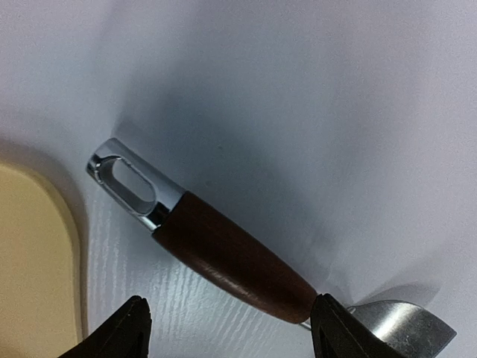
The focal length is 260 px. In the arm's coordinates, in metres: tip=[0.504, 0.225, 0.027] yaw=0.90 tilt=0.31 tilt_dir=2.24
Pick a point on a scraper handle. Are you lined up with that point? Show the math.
Scraper handle: at (196, 233)
Going straight down, the gripper lands at: (237, 300)
Offset right in the picture ≈ -0.015 m
Offset up in the picture ≈ 0.032 m
Picture right, in the arm's axes = (cos(yaw), sin(yaw)) = (cos(0.90), sin(0.90)) = (0.622, 0.783)
Picture up, in the arm's axes = (-sin(yaw), cos(yaw)) = (-0.783, 0.622)
Move = offset right * picture right + offset up * picture up = -0.015 * (0.622, 0.783) + 0.032 * (-0.783, 0.622) = (-0.034, 0.008) m
Target = tip + move = (0.504, 0.225) + (-0.034, 0.008) = (0.470, 0.233) m
Distance to move = sqrt((-0.034)^2 + 0.008^2) = 0.035 m
Lined up (within 0.02 m)? 0.035 >= 0.02, so no
